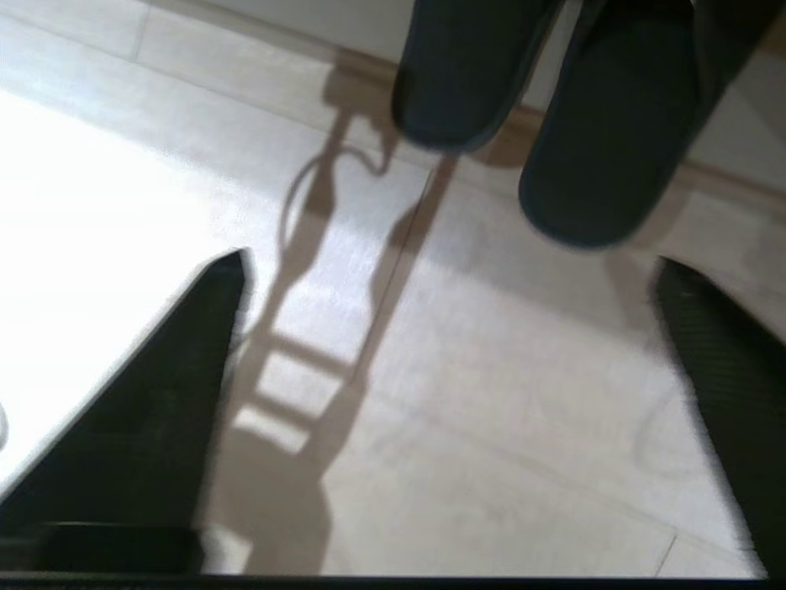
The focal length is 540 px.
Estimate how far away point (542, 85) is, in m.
0.35
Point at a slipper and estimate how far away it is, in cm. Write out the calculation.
Location: (480, 23)
Opposite edges: (405, 45), (528, 73)
Apparent size = √((528 - 405)² + (73 - 45)²) = 126 px
Real size ≈ 8.2 cm
Depth = focal length · real size / apparent size = 540 · 8.2 / 126 = 35.1 cm
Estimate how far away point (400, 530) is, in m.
0.48
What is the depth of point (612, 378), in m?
0.43
